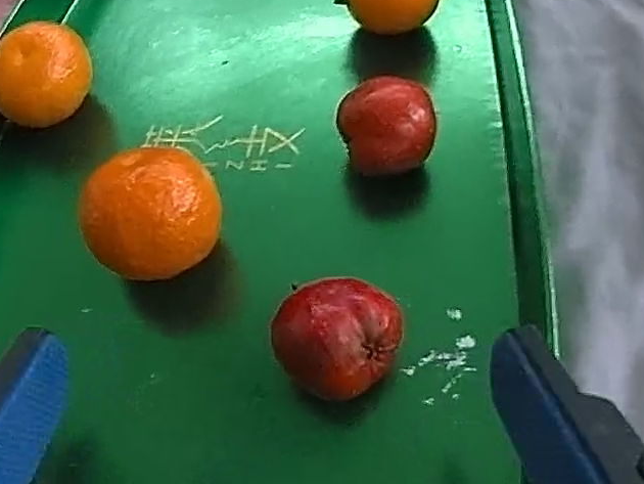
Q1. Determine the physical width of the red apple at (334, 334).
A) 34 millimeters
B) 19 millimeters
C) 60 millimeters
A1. A

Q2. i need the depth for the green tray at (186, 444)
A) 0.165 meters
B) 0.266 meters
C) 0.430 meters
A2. A

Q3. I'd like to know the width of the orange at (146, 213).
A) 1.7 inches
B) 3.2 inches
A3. A

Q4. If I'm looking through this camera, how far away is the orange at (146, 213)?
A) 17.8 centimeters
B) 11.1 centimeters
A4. A

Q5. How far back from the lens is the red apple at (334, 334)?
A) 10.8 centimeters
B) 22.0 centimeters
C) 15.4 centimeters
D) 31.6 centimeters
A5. C

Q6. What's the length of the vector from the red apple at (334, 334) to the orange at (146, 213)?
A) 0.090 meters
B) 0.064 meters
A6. B

